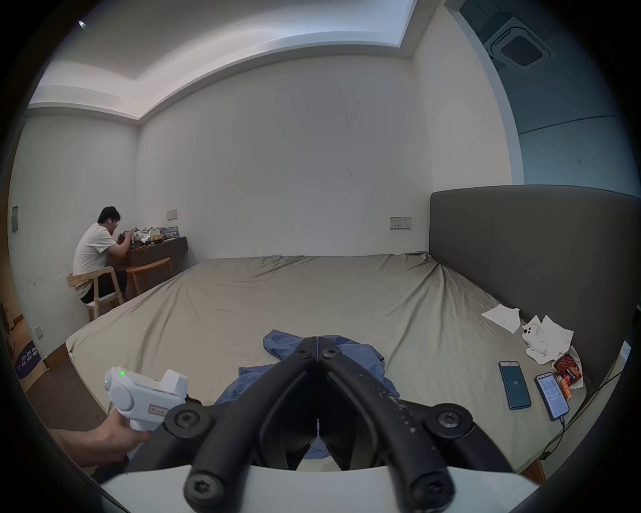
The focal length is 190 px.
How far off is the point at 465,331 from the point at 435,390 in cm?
28.2

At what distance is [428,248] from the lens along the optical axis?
1418 mm

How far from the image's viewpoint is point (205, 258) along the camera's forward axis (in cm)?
164.1

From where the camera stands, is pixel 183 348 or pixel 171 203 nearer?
pixel 183 348

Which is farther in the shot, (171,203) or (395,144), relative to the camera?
(171,203)

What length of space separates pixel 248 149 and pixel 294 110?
49.8 centimetres

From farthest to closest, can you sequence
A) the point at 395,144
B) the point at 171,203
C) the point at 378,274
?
the point at 171,203
the point at 395,144
the point at 378,274

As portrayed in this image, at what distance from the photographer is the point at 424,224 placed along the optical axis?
4.501 feet

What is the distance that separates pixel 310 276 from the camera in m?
1.09

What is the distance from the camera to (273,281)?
3.408 feet

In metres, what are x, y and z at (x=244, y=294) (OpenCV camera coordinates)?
(-0.377, 0.184, 0.883)

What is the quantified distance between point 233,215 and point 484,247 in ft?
5.83

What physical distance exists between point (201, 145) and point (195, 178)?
332 millimetres

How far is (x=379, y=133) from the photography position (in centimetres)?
122.8

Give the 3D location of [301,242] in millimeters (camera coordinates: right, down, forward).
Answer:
(-153, -116, 1508)

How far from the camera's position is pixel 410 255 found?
4.513 feet

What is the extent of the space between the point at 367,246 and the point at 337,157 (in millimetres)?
731

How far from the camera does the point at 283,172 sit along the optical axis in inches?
54.32

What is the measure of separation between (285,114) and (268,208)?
81.4cm

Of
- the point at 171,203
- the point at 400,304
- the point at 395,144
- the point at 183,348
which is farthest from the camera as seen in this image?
the point at 171,203

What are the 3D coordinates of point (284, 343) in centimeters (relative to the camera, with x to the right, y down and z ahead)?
(-10.9, 25.8, 52.3)

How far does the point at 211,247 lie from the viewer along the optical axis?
1.61 m

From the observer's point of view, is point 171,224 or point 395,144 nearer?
point 395,144
